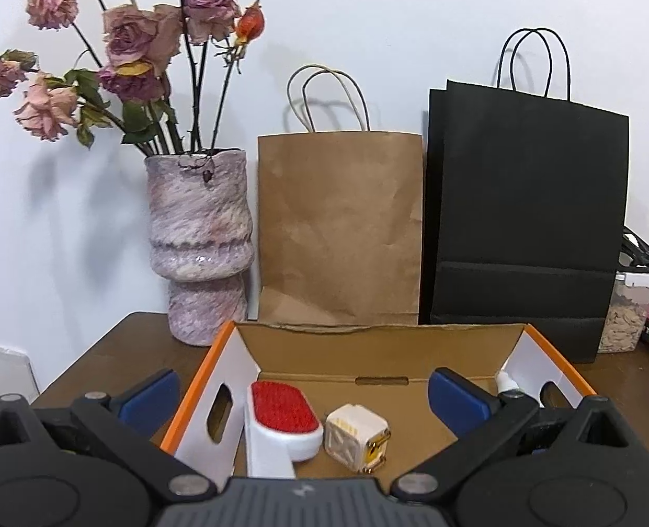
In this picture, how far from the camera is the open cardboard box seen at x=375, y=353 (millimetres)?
About 412 mm.
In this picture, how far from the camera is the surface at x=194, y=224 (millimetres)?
About 422 mm.
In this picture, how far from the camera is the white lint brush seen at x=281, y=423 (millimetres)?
About 259 mm.
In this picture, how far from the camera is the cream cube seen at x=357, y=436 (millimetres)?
About 278 mm.
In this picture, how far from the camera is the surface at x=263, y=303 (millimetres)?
About 519 mm.
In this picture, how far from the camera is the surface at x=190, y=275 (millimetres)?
About 436 mm.
